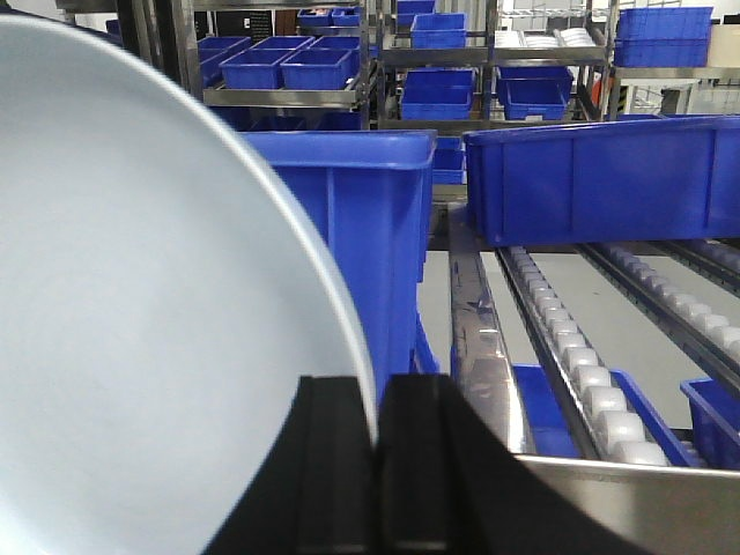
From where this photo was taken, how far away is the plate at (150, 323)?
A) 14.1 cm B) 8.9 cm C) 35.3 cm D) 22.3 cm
A) 14.1 cm
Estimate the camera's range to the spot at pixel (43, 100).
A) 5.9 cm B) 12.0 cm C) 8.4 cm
B) 12.0 cm
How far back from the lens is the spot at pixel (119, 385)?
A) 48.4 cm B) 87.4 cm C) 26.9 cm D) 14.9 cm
D) 14.9 cm
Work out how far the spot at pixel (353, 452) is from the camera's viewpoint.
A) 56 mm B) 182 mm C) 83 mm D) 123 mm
C) 83 mm
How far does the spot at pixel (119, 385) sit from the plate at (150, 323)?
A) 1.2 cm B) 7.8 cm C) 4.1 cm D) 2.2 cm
D) 2.2 cm
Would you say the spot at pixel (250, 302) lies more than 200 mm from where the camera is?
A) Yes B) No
B) No
